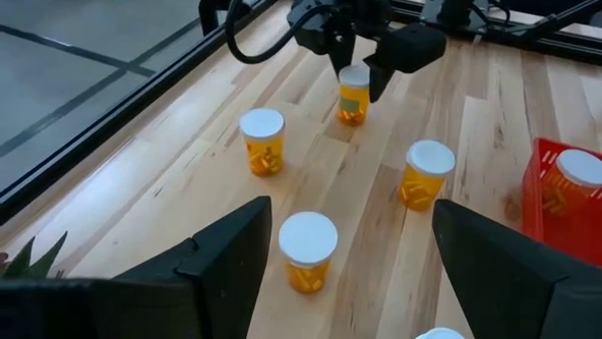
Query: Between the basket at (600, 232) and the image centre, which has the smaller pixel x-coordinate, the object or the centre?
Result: the centre
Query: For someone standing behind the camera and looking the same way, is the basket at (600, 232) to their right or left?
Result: right
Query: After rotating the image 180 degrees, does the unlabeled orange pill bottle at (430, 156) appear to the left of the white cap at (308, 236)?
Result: yes
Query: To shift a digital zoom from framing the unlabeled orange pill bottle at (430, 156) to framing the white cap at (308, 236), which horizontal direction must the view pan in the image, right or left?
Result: left
